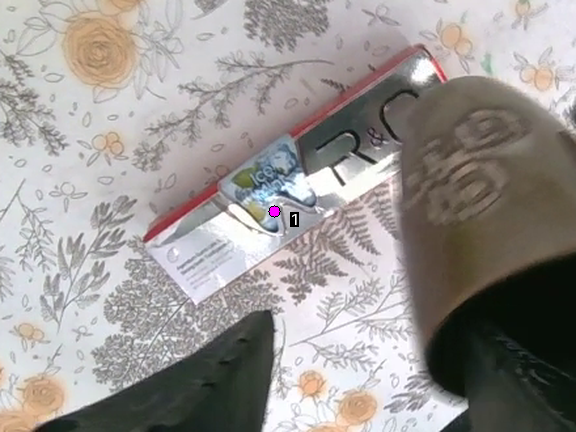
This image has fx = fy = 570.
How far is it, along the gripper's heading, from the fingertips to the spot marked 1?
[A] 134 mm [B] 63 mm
[A]
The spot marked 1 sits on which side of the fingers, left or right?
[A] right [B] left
[B]
